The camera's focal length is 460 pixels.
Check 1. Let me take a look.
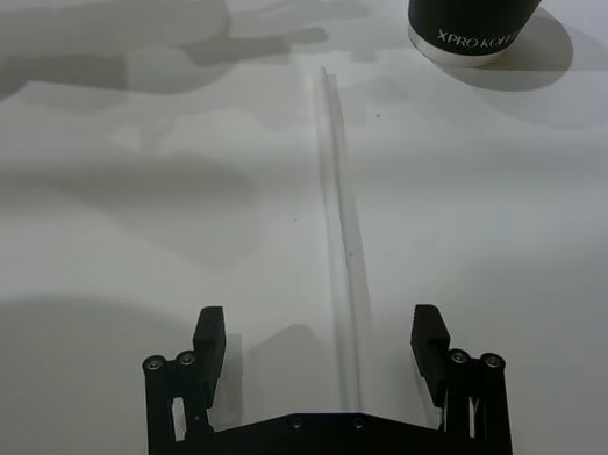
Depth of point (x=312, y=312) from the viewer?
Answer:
approximately 19.9 centimetres
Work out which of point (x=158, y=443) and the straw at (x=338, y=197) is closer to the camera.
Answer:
point (x=158, y=443)
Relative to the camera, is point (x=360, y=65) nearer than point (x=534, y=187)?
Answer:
no
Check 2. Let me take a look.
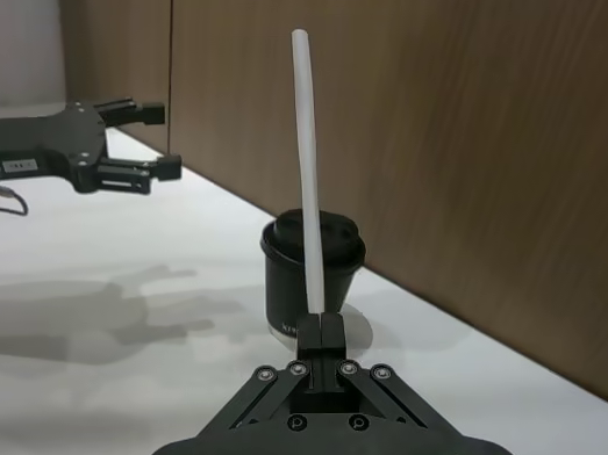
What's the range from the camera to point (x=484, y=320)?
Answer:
approximately 47.4 centimetres
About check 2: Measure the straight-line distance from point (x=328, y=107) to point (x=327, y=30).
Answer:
approximately 8.2 centimetres
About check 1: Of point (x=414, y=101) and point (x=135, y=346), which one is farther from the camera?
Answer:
point (x=414, y=101)
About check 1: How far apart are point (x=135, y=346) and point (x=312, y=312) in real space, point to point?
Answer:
approximately 7.6 centimetres
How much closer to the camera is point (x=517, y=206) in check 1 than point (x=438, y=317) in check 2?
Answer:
25.6 centimetres
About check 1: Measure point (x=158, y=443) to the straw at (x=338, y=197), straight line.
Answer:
approximately 14.0 centimetres
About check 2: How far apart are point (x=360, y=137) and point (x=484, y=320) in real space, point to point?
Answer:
approximately 23.3 centimetres
